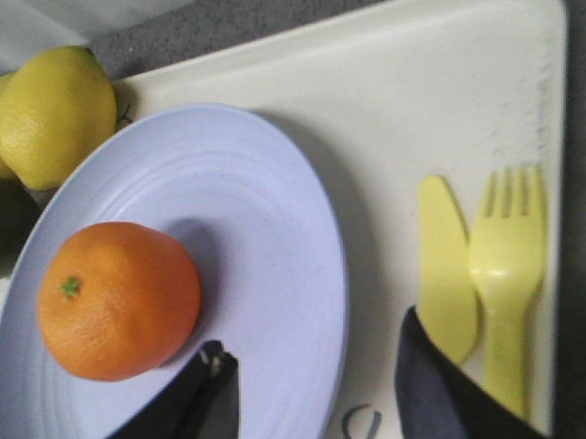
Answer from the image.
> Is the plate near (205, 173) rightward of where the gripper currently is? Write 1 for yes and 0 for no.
0
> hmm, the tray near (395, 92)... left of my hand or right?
Right
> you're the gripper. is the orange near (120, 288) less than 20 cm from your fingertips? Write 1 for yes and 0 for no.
1
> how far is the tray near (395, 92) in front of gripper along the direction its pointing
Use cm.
14.2 cm
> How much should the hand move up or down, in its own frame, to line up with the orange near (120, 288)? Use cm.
Down by 2.2 cm
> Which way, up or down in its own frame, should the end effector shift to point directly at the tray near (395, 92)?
Up
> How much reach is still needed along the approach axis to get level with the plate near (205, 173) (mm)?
178 mm
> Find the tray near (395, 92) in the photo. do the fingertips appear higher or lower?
Lower
